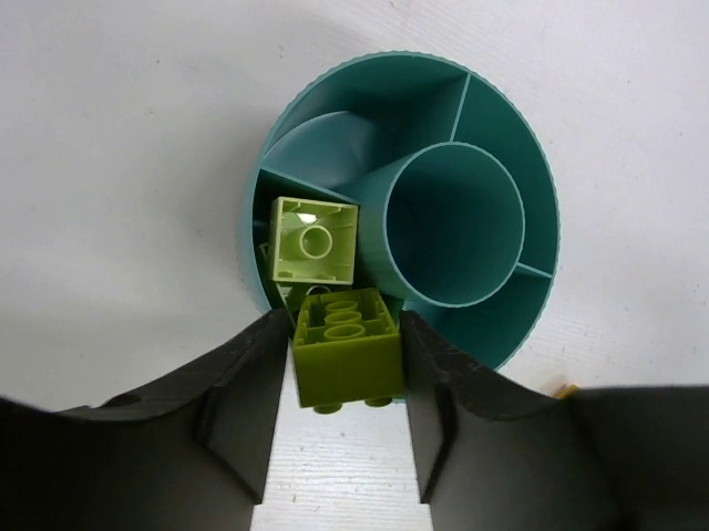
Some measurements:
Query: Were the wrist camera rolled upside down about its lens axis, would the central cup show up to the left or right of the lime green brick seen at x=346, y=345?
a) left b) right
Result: a
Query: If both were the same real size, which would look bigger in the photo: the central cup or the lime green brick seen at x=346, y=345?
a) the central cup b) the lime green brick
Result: b
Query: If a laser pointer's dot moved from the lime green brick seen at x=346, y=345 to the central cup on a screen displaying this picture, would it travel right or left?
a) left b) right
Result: b
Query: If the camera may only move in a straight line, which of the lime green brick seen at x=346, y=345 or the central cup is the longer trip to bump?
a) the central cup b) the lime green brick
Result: a
